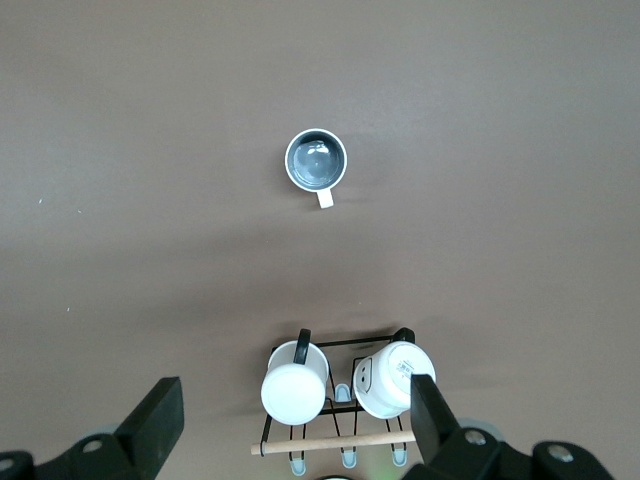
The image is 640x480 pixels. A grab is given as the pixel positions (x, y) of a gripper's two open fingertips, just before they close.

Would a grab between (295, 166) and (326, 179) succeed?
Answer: No

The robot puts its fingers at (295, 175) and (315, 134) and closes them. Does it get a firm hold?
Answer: No

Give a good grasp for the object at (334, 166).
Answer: [[290, 183], [320, 126]]

